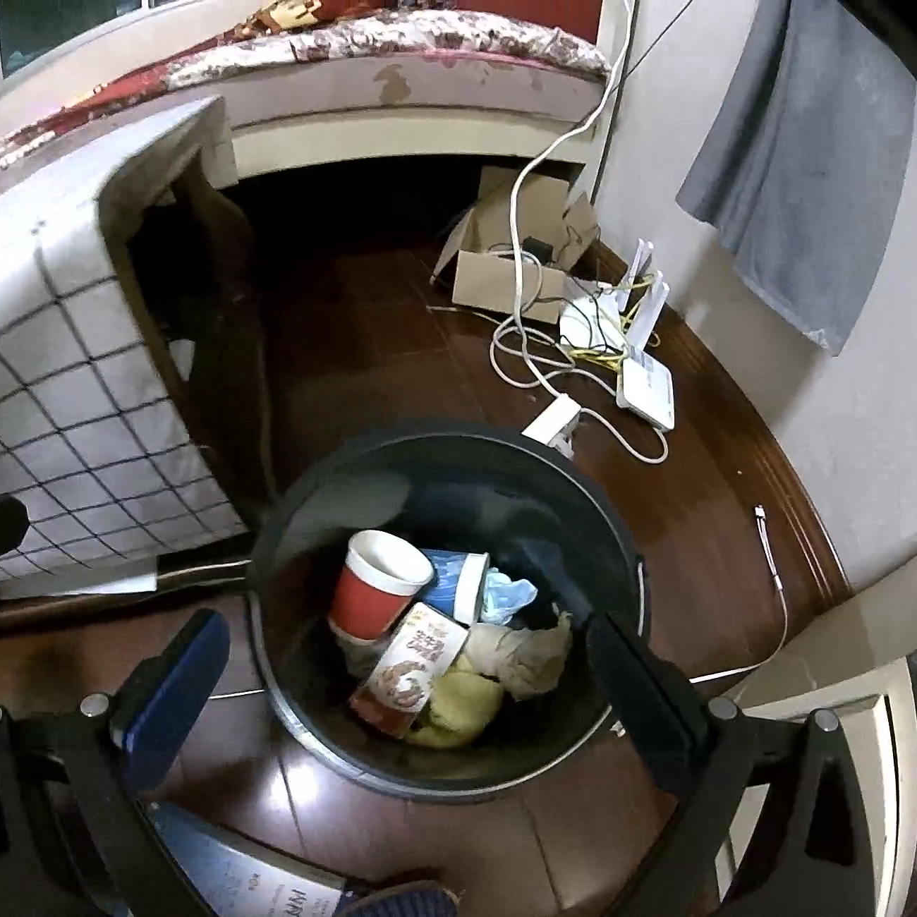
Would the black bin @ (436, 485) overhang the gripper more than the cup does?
yes

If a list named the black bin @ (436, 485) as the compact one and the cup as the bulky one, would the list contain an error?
yes

